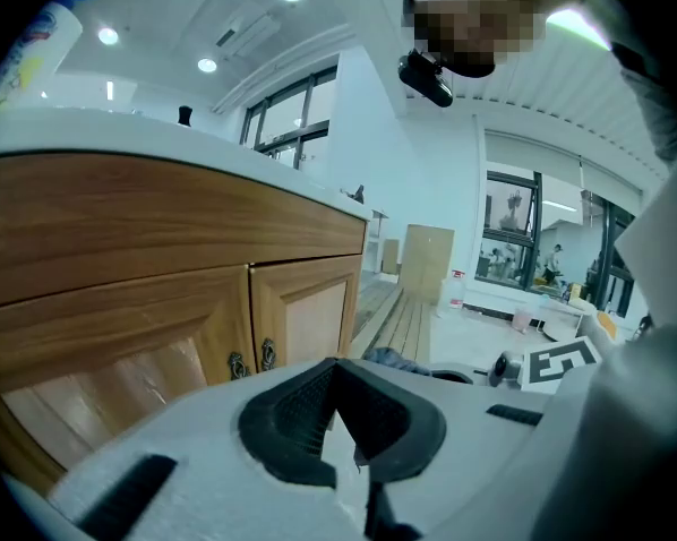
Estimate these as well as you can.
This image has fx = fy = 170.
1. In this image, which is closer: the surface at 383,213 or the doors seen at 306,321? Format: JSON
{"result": "doors seen at 306,321"}
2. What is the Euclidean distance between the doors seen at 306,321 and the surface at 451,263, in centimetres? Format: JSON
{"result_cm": 233.3}
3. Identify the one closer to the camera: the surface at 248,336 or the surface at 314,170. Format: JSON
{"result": "surface at 248,336"}
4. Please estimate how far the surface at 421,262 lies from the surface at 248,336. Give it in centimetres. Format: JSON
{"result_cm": 234.1}
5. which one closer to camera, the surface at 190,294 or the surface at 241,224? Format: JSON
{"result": "surface at 190,294"}
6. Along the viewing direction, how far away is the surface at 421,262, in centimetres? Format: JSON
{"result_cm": 215.1}
